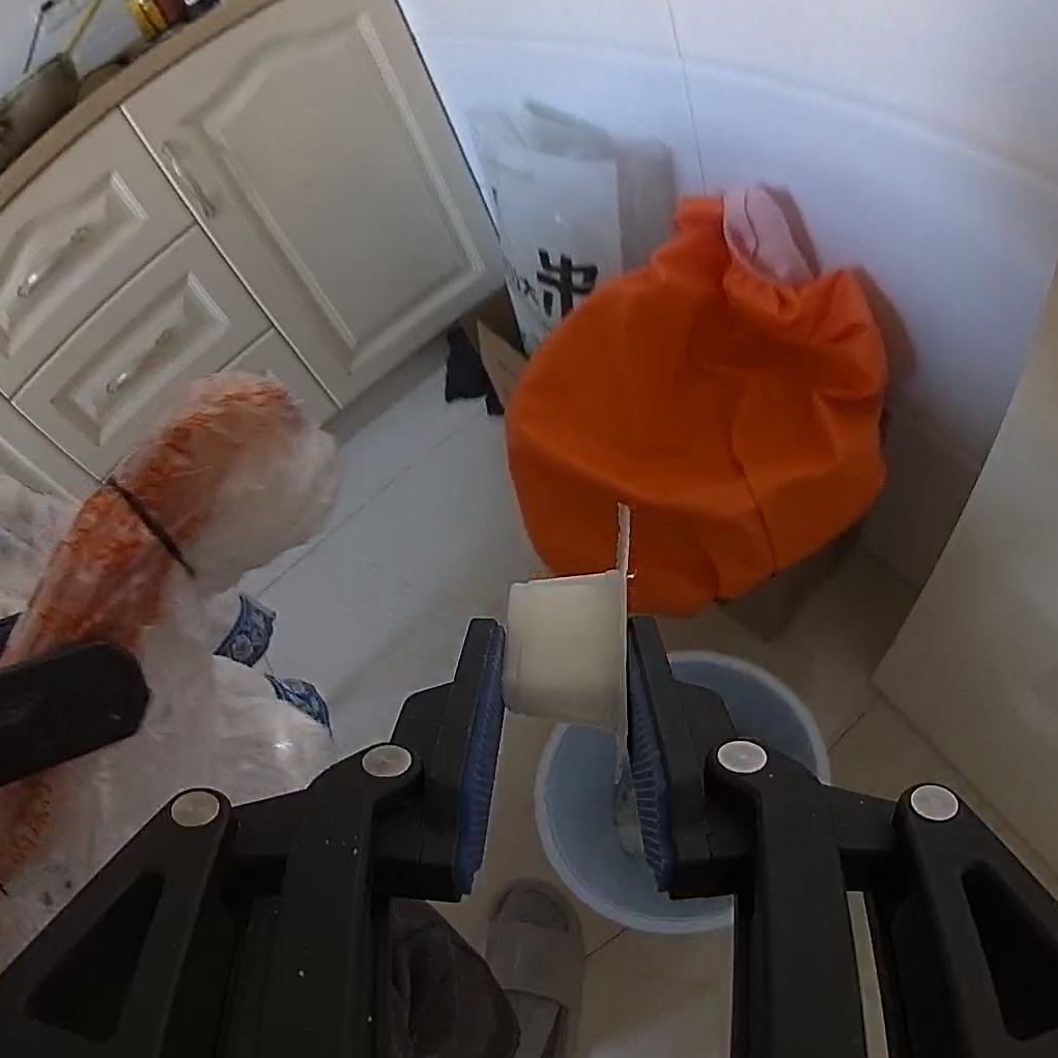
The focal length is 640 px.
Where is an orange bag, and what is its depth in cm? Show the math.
Pixel: (706, 415)
Edges: (583, 299), (829, 544)
Apparent size = sqrt((829 - 583)^2 + (544 - 299)^2) = 347 px
Physical size: about 29.2 cm
Distance from the camera = focal length * physical size / apparent size = 640 * 29.2 / 347 = 53.9 cm
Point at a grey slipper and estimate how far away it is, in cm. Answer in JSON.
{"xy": [535, 953], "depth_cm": 56.1}
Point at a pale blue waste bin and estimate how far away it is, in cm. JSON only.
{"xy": [778, 705], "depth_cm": 50.4}
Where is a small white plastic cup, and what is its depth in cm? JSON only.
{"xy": [566, 648], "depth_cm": 11.4}
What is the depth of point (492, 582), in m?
0.94
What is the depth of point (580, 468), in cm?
53.1
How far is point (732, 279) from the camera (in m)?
0.51
